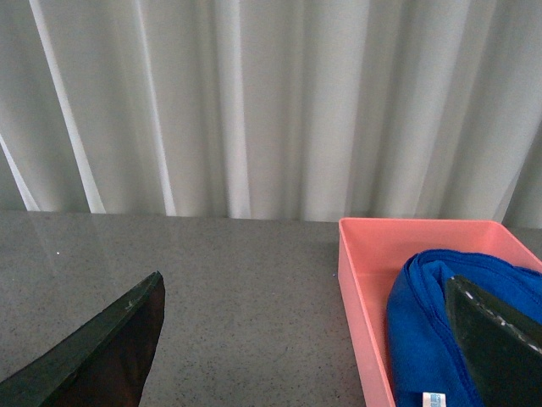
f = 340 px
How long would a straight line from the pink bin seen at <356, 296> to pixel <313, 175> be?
About 13.2 inches.

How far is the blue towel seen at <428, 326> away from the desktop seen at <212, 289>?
They're about 12.2 inches apart.

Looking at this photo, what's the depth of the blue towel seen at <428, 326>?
Depth: 15.4 inches.

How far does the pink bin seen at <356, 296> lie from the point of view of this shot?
The depth is 15.1 inches.

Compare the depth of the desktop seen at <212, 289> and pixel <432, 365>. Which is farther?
The desktop seen at <212, 289>.

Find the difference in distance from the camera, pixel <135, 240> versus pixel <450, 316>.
Pixel <135, 240> sits 21.9 inches further back.

